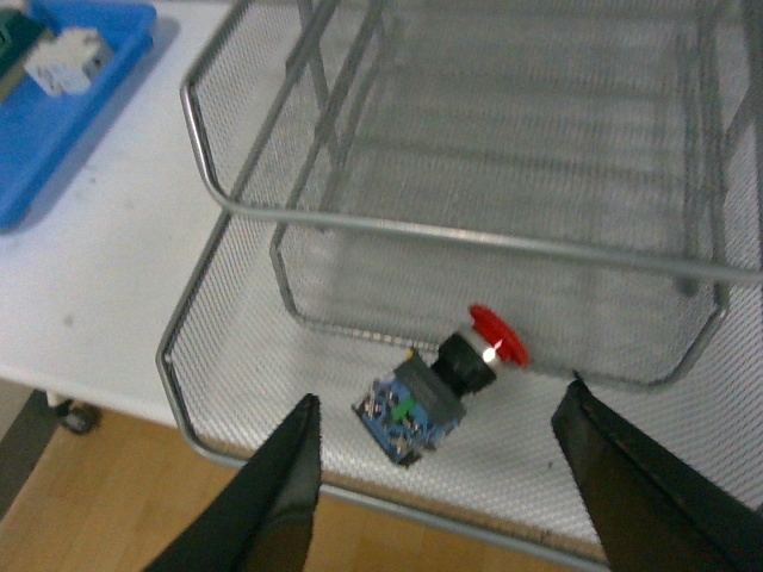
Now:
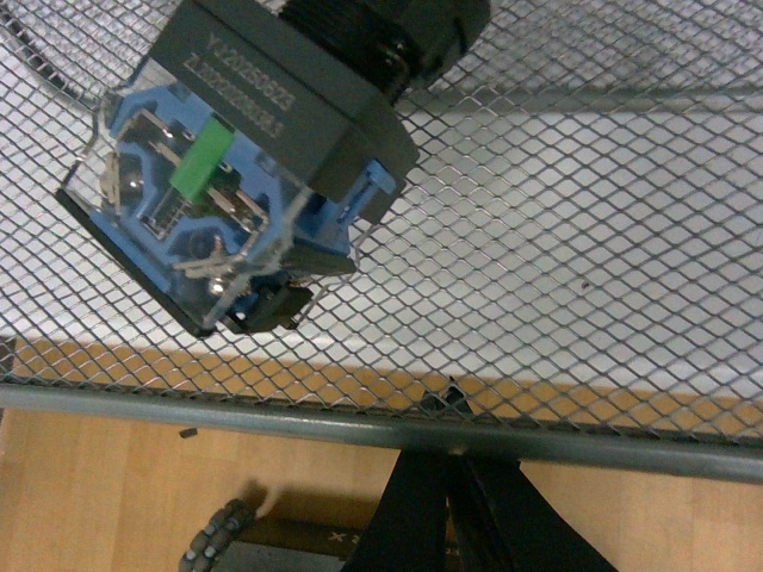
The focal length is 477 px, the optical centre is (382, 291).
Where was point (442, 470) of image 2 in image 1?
on the gripper
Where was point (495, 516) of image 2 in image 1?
on the gripper
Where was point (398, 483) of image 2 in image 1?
on the gripper
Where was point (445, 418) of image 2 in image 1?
on the gripper
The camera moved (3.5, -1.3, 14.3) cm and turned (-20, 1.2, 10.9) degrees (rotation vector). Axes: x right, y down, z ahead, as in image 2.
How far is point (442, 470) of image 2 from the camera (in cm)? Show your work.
Match in image 1: it moves with the camera, so can't triangulate
Depth by eye ≈ 7.4 cm
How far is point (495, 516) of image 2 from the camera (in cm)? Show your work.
Match in image 1: it moves with the camera, so can't triangulate
Depth by eye ≈ 6.5 cm
